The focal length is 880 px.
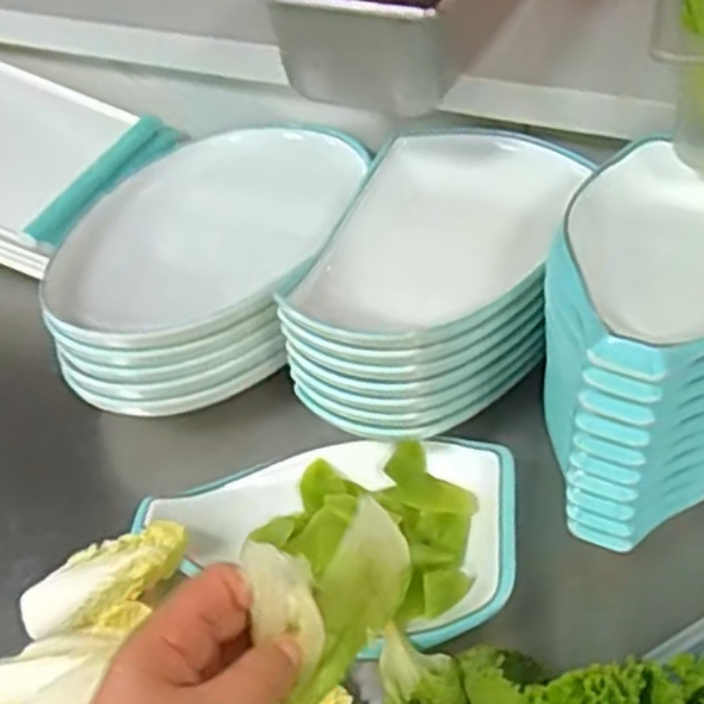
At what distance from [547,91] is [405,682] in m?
0.493

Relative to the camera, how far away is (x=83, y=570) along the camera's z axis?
617 millimetres

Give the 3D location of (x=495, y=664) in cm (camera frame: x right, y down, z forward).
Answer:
(8.4, 18.3, 50.1)

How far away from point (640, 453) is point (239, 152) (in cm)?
53.7

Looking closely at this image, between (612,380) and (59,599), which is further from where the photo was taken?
(59,599)

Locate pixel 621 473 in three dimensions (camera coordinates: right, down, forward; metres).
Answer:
(0.163, 0.073, 0.521)

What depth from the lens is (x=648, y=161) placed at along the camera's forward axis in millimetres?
673

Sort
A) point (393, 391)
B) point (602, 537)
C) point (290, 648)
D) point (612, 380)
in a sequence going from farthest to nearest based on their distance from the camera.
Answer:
point (393, 391) > point (602, 537) > point (612, 380) > point (290, 648)

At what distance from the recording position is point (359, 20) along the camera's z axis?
2.290 ft

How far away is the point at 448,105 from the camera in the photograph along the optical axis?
2.524 ft

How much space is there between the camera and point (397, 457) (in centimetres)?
66.2

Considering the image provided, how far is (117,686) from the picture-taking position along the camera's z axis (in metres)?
0.319

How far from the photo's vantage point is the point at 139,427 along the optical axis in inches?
30.15

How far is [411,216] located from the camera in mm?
760

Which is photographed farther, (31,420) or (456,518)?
(31,420)

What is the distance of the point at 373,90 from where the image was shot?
0.729 metres

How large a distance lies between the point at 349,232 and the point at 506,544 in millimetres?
301

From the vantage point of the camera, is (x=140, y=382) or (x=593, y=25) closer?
(x=140, y=382)

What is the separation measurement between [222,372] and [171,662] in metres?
0.412

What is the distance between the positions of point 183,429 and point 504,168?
36.1 cm

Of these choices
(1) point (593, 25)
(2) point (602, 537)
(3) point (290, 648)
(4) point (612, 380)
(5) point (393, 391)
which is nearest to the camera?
(3) point (290, 648)

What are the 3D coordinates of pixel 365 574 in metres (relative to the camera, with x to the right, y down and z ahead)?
(0.006, 0.096, 0.373)

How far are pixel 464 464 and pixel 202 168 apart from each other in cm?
40.8
